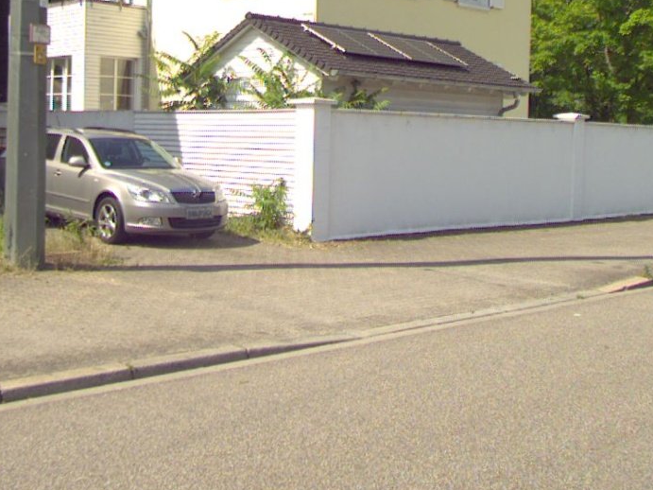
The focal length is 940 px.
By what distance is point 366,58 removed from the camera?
15640 mm

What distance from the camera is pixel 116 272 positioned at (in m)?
9.80

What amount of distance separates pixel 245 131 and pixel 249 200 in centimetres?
104

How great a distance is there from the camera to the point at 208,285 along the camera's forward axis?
9.62 m

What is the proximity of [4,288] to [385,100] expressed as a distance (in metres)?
7.93

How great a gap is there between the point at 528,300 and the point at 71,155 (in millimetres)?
7662

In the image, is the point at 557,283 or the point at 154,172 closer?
the point at 557,283

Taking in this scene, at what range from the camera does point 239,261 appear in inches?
444

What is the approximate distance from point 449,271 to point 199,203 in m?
3.29

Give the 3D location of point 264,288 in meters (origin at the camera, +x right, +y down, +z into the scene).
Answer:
(-0.65, 0.41, 9.57)

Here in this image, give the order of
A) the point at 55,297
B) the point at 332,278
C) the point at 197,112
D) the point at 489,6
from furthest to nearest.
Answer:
the point at 489,6 → the point at 197,112 → the point at 332,278 → the point at 55,297

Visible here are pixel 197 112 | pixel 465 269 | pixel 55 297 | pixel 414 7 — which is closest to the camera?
pixel 55 297

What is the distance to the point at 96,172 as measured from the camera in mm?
12622

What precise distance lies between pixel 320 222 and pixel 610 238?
15.8 feet

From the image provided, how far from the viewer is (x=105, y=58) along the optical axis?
28.6m

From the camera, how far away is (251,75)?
16037 millimetres

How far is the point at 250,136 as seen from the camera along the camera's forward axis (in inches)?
576

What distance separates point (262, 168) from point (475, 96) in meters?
5.37

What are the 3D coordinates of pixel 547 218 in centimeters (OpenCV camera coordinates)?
(407, -52, 1830)

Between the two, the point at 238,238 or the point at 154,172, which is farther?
the point at 238,238

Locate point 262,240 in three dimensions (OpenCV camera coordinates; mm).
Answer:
(-925, -56, 13266)

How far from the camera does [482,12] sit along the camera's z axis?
25.8 metres
